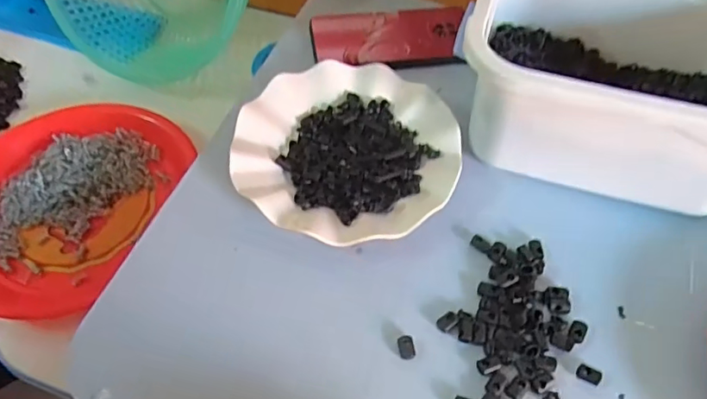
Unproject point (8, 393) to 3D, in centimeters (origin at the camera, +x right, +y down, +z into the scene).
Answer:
(-64.0, 35.9, 99.4)

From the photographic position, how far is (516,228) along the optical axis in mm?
428

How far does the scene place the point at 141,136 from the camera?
0.55 meters

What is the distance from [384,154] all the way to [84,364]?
0.877 ft

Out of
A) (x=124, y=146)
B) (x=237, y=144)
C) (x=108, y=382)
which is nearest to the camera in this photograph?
(x=108, y=382)

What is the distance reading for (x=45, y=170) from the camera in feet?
1.65

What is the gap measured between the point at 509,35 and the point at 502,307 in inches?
9.53

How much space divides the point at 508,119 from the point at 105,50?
17.67 inches

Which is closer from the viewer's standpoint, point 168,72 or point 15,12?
point 168,72

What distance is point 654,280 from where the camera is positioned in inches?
16.00

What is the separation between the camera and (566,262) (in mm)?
411

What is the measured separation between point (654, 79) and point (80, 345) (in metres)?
0.52

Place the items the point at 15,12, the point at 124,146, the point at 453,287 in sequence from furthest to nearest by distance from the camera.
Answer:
1. the point at 15,12
2. the point at 124,146
3. the point at 453,287

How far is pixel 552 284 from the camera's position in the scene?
40.1 cm

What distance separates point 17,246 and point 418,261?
0.36 m

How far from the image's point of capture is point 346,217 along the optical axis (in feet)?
1.35

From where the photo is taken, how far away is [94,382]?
34.5 centimetres

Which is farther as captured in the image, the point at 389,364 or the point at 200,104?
the point at 200,104

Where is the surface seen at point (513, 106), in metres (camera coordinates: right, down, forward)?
(0.116, -0.067, 0.387)

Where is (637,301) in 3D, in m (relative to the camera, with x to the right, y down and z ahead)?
(0.210, 0.075, 0.396)

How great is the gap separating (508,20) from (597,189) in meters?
0.17

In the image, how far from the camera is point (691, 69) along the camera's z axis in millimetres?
482

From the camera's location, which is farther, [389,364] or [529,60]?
[529,60]
